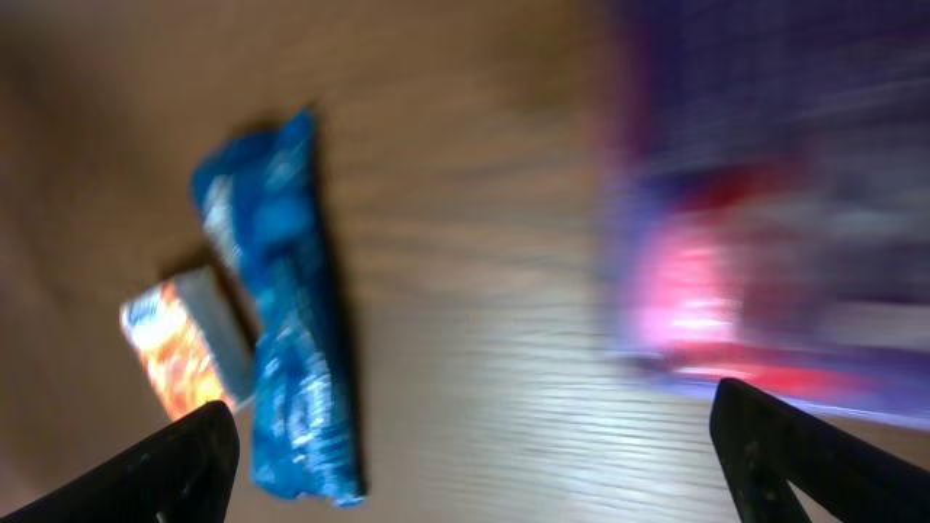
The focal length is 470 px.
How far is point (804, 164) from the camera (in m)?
0.14
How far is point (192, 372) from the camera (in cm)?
23.2
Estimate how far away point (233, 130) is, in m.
0.22
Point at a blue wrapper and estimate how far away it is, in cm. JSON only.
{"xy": [250, 183], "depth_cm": 18.5}
